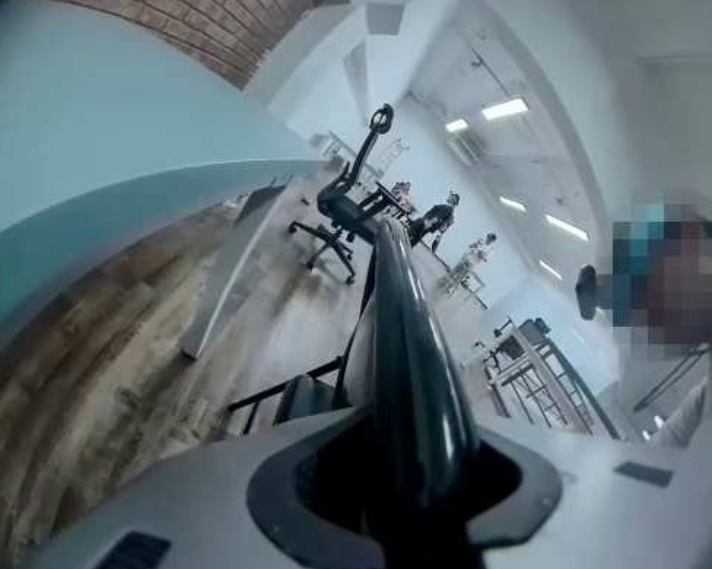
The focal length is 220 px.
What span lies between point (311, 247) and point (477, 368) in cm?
260.2

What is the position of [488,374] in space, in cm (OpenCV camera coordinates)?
(191.1, 133.3, 270.5)

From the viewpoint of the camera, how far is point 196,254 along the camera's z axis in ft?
3.363

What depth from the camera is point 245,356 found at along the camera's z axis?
0.839 m

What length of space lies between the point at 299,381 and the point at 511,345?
12.124 feet

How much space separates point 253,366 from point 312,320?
477 millimetres

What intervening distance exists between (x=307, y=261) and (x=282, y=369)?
0.935 m

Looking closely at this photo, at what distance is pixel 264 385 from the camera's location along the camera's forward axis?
31.48 inches

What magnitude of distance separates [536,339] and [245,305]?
3971 millimetres

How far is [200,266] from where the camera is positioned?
993mm

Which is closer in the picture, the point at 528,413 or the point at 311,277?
the point at 311,277

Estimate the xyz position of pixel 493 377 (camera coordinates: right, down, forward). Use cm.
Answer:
(193.4, 133.5, 258.3)

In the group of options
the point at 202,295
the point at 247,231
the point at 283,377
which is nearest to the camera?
the point at 247,231

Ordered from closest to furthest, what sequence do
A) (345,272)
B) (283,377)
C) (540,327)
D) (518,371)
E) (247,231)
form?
(247,231)
(283,377)
(345,272)
(518,371)
(540,327)

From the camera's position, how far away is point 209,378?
0.681m

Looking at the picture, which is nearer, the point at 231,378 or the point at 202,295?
the point at 202,295

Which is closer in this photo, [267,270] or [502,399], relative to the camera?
[267,270]

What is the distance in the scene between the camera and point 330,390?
1.543ft

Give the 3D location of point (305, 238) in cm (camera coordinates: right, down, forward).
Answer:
(-44.0, -39.8, 192.3)

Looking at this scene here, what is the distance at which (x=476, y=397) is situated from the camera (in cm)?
191.8

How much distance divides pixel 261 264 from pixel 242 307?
0.373 m

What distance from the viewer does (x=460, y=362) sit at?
2363 mm

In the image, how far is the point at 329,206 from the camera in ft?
5.178
